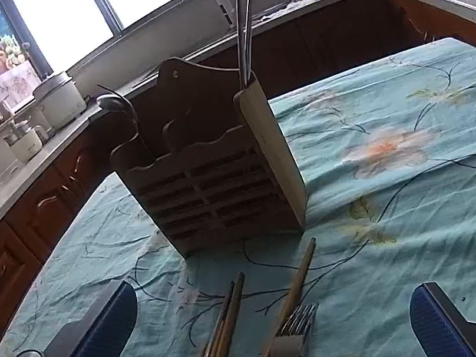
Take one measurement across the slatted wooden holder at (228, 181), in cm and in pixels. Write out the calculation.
Physical size: about 17.4 cm
Edge pixels: (159, 69), (239, 239)
Size in pixels = sqrt((239 - 159)^2 + (239 - 69)^2) = 188 px
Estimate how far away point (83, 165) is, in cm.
140.6
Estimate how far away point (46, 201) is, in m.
1.162
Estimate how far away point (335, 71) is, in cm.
127.9
